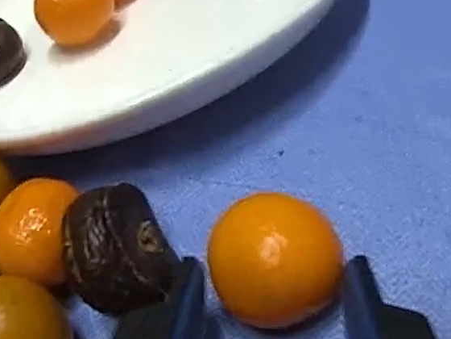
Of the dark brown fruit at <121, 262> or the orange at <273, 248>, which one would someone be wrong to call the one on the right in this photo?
the dark brown fruit
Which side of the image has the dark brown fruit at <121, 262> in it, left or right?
left
